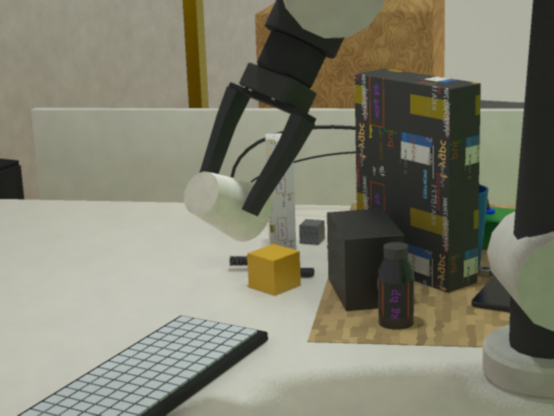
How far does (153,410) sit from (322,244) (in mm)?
605

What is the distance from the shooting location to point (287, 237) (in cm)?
159.1

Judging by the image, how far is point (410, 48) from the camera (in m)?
3.28

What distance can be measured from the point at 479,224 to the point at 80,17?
3325mm

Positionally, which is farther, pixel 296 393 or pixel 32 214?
pixel 32 214

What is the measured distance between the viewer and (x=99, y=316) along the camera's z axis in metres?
1.44

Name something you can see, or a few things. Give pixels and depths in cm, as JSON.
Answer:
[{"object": "block", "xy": [312, 231], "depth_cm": 168.8}, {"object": "cup", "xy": [225, 205], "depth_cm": 110.4}]

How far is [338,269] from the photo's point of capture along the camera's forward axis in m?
1.45

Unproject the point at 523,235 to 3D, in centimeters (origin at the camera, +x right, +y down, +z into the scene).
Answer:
(26.3, 2.9, 116.1)

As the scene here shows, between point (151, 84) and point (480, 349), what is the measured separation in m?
3.95

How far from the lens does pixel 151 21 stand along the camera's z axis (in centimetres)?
503.0

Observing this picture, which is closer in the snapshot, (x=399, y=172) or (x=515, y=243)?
(x=515, y=243)

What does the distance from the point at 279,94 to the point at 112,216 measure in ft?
2.77

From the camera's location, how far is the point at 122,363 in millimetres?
1258

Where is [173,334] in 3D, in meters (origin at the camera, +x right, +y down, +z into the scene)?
(-0.126, 0.154, 1.331)

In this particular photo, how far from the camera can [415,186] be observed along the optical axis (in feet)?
4.86

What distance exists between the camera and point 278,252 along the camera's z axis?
4.937 ft

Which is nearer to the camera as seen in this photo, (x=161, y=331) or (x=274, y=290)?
(x=161, y=331)
